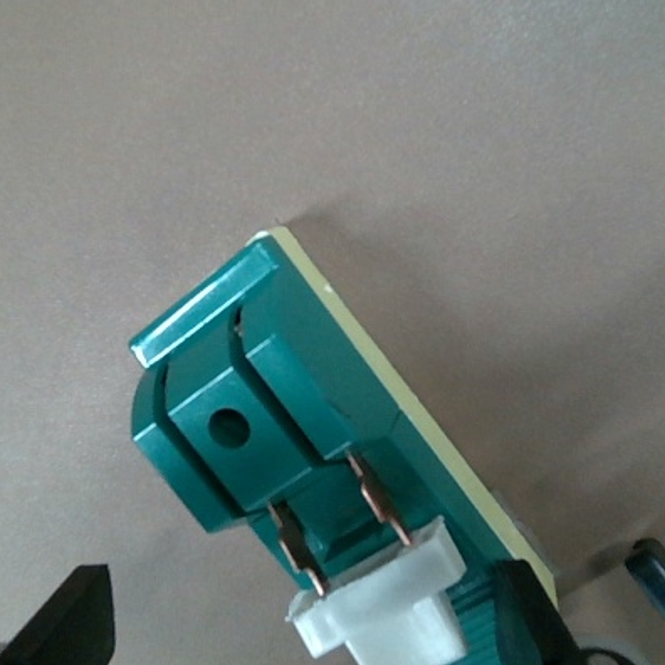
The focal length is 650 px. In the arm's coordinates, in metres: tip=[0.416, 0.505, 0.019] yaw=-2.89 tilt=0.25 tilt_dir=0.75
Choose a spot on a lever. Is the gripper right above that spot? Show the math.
Lever: at (387, 628)
Going straight down, the gripper lands at: (305, 573)
Offset right in the image ≈ 0.025 m
Offset up in the image ≈ 0.005 m (measured parallel to the ground, though from here the point appears below the landing spot)
Image right, in the arm's axes = (cos(yaw), sin(yaw)) = (cos(-2.89), sin(-2.89)) = (-0.969, -0.249)
Image up, in the arm's axes = (-sin(yaw), cos(yaw)) = (0.249, -0.969)
Move = offset right · image right + offset up · image up = 0.025 · (-0.969, -0.249) + 0.005 · (0.249, -0.969) = (-0.023, -0.011) m
New position = tip + move = (0.416, 0.505) + (-0.023, -0.011) = (0.393, 0.494) m
Length of the move = √((-0.023)² + (-0.011)²) = 0.025 m
Lined up (within 0.02 m)? 0.025 ≥ 0.02, so no
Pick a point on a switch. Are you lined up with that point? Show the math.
Switch: at (261, 417)
Going straight down, the gripper lands at: (305, 573)
Offset right in the image ≈ 0.000 m
Offset up in the image ≈ 0.051 m
Image right, in the arm's axes = (cos(yaw), sin(yaw)) = (cos(-2.89), sin(-2.89)) = (-0.969, -0.249)
Image up, in the arm's axes = (-sin(yaw), cos(yaw)) = (0.249, -0.969)
Move = offset right · image right + offset up · image up = 0.000 · (-0.969, -0.249) + 0.051 · (0.249, -0.969) = (0.013, -0.049) m
New position = tip + move = (0.416, 0.505) + (0.013, -0.049) = (0.429, 0.456) m
Length of the move = √(0.013² + (-0.049)²) = 0.051 m
Lined up (within 0.02 m)? 0.051 ≥ 0.02, so no
